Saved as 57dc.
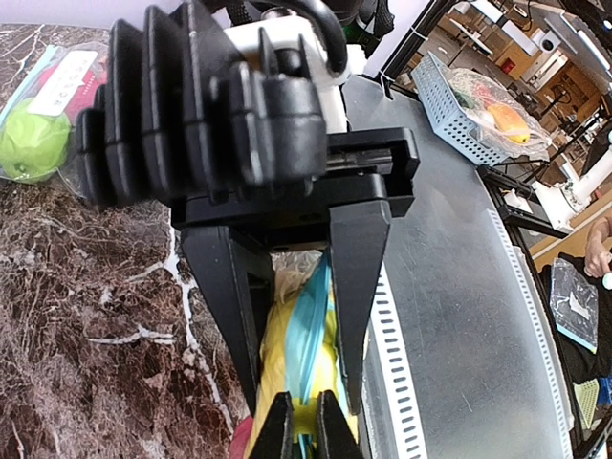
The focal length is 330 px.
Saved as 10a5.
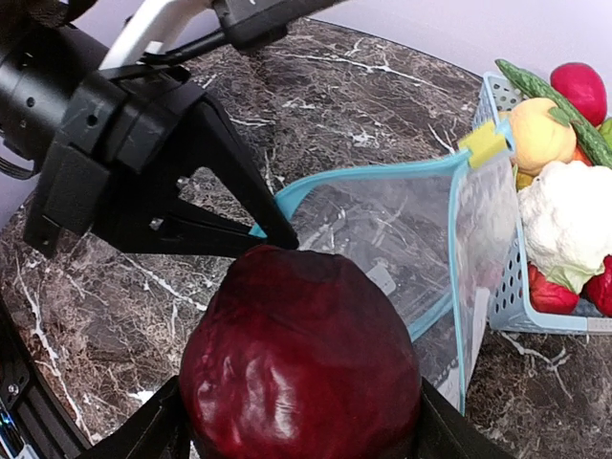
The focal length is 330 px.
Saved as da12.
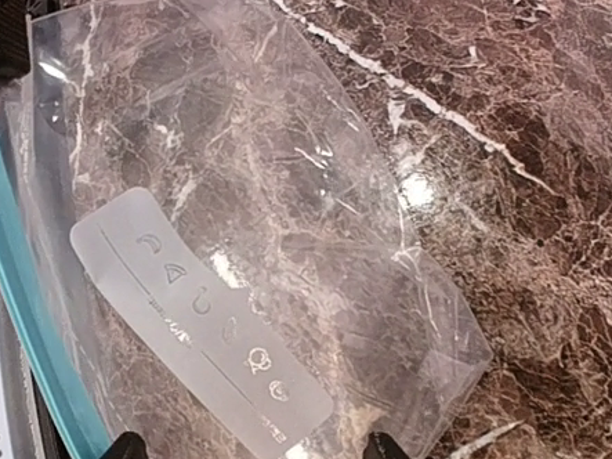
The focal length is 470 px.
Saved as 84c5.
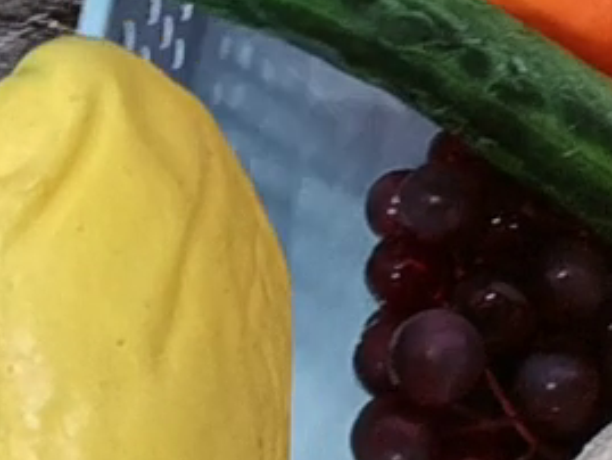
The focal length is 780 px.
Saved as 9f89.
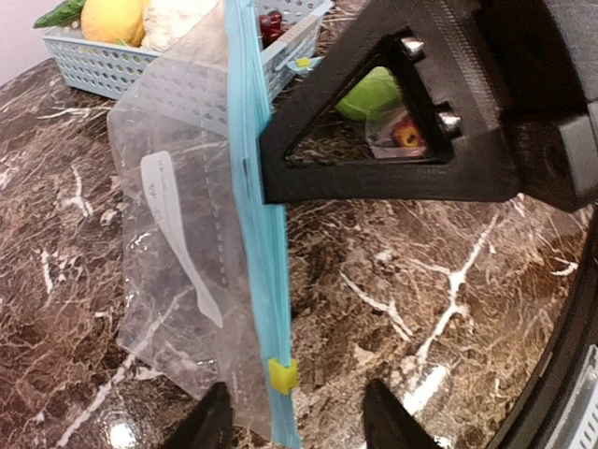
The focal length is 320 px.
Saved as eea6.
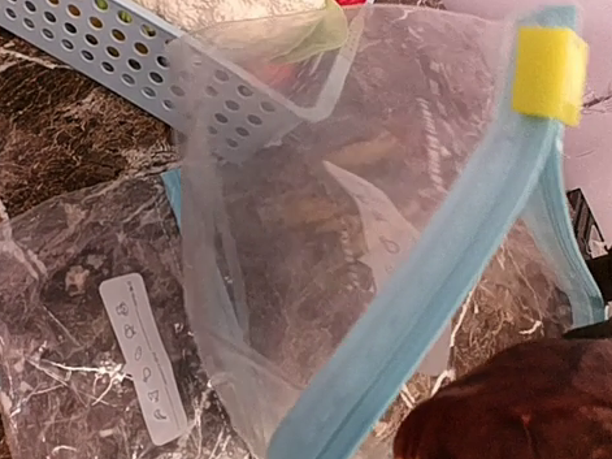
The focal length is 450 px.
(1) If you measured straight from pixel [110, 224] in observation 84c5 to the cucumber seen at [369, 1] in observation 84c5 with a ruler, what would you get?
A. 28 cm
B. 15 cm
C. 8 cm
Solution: C
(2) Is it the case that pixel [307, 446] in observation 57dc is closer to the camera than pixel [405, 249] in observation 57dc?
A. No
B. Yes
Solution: B
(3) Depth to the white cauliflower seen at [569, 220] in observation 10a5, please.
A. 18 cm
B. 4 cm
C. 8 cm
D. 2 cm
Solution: A
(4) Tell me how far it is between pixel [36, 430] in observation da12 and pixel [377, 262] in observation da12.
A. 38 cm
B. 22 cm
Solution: B
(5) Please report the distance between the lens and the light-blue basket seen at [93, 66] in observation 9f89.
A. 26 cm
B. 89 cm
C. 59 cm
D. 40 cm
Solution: A
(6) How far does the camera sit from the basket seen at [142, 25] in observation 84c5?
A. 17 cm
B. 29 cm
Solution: A
